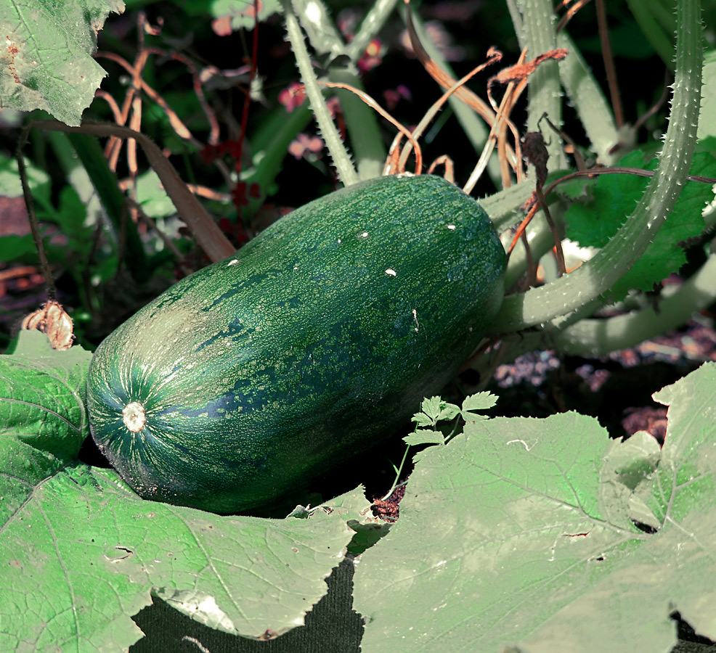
**From the camera, how far is the green squash? Reply in plain English.**
I'd estimate 696 mm.

**how far between the green squash at [296, 346] and pixel [497, 469]
Reply in plain English.**
Around 138 mm, point to point.

**What's the z-distance of pixel [426, 350] from the camera? Reply in plain English.**
Roughly 735 mm.

**How far apart are pixel [426, 350] and pixel [136, 482] in real space, point to point? Reply in plain English.**
About 194 mm.

**how far away is pixel [136, 482] from the camera in this shot
Reply in plain English.**
Estimated at 704 mm.

**distance camera pixel [672, 146]
Reply in plain English.**
Looks like 699 mm.

**distance camera pixel [497, 469]
Reply in plain English.**
Roughly 654 mm from the viewpoint.

